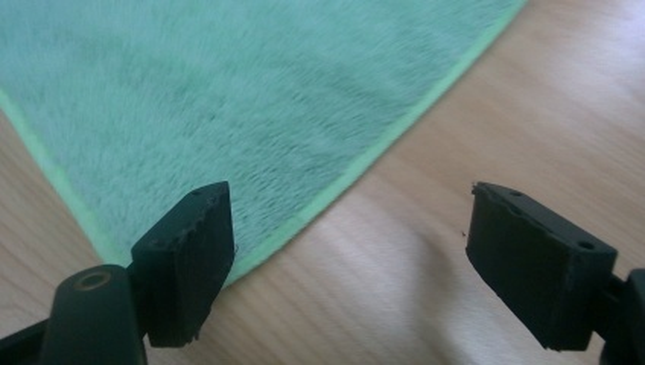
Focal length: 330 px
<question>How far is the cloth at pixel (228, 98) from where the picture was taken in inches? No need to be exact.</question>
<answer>6 in</answer>
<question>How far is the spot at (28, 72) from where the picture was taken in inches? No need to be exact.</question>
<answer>6 in</answer>
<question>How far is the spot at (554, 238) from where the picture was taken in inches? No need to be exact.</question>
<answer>3 in</answer>
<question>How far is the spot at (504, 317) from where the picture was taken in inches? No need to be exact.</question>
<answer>4 in</answer>
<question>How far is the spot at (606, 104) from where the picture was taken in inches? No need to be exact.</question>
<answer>6 in</answer>
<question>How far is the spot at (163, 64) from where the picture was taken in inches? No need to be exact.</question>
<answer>6 in</answer>
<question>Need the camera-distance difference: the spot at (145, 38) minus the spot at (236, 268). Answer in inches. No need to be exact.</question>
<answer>2 in</answer>
